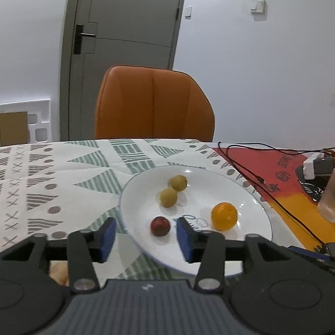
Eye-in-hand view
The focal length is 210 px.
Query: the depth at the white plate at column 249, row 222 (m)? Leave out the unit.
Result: 0.271
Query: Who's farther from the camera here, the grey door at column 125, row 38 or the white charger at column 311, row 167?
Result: grey door
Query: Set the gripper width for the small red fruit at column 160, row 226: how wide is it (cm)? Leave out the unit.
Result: 2.6
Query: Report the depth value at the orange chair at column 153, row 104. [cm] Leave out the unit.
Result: 75.0
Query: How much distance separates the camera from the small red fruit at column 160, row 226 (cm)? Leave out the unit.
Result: 24.6
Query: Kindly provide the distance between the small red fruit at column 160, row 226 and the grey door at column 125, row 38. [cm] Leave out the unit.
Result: 153.8
